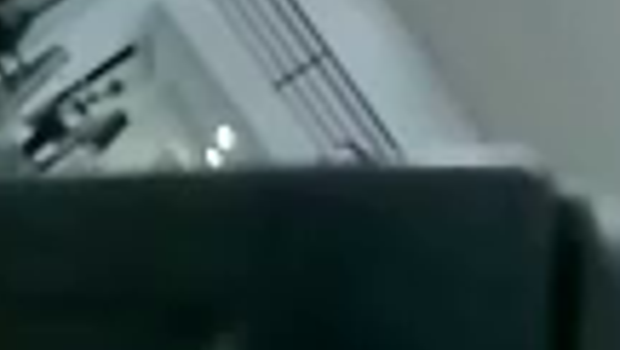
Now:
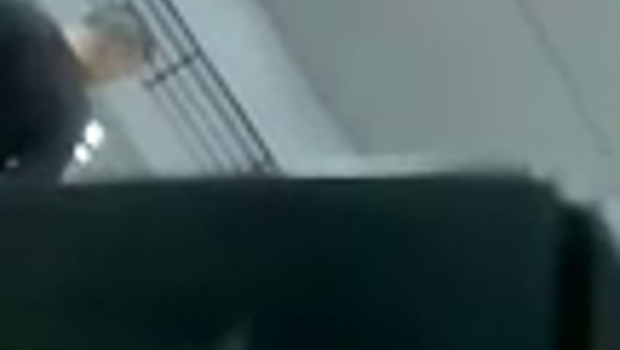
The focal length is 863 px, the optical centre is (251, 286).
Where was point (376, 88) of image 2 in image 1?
[505, 80]
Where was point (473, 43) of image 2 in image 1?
[608, 30]
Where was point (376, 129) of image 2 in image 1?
[500, 121]
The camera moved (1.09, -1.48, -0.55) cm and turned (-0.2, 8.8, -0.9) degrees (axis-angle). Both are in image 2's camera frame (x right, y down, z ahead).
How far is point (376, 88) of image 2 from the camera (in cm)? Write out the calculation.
In image 1: (505, 80)
Lens distortion: too large to triangulate
Depth by eye ≈ 402.1 cm
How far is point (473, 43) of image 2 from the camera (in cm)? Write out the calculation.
In image 1: (608, 30)
Lens distortion: too large to triangulate
Depth by eye ≈ 314.4 cm
